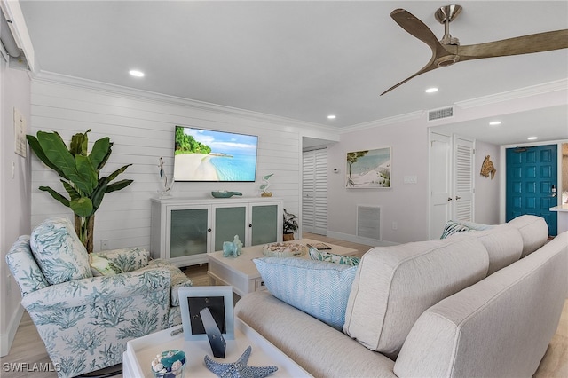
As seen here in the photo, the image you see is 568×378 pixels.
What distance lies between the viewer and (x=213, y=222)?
3.76m

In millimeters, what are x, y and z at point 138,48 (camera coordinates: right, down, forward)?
(-1262, -1216, 2432)

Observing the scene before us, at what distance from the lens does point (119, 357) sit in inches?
65.2

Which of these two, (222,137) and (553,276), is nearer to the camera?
(553,276)

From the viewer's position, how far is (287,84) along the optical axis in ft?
10.7

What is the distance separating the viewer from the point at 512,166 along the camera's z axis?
649cm

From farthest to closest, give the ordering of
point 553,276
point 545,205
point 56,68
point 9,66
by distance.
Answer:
point 545,205
point 56,68
point 9,66
point 553,276

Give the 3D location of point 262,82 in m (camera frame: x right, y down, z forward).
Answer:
(-0.25, -1.21, 3.21)

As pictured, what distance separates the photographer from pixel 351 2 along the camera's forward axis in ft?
5.91

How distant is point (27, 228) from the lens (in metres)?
2.74

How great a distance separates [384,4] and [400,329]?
1916mm

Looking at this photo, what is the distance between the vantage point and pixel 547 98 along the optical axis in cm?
322

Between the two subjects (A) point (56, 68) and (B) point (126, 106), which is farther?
(B) point (126, 106)

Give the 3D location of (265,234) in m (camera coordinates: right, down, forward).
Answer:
(-0.28, 0.70, 4.31)

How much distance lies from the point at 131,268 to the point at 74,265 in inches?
30.1

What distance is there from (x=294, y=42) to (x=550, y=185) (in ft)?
22.0

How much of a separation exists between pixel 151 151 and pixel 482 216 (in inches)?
257

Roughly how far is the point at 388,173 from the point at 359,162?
2.03ft

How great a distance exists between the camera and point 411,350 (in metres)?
0.75

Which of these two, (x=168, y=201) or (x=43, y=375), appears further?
(x=168, y=201)

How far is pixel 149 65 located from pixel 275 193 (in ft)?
9.15

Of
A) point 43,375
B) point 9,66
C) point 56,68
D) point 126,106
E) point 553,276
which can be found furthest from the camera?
point 126,106

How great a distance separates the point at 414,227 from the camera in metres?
4.59
